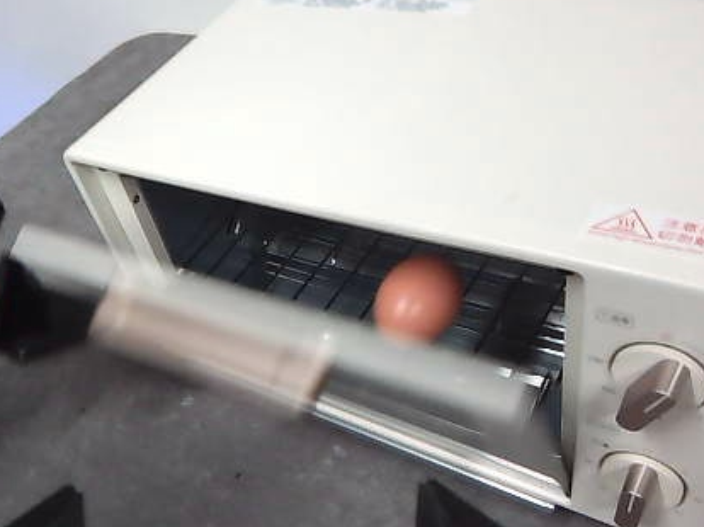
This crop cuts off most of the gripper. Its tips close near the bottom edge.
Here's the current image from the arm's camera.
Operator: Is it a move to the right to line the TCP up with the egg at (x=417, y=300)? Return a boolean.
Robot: True
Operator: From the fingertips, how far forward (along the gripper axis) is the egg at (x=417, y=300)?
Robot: 29.9 centimeters.
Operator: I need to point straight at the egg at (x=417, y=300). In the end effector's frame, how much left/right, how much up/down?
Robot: Right 9.4 centimeters and down 7.0 centimeters.
